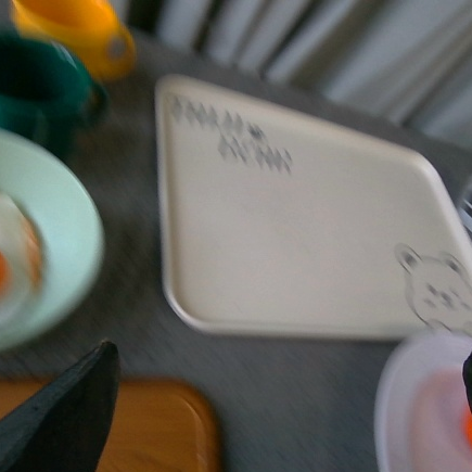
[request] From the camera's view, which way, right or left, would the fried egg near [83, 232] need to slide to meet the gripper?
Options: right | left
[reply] right
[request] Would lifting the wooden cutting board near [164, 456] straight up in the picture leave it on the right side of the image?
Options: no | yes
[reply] no
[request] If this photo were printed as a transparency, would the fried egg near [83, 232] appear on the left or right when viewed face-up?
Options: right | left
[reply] left
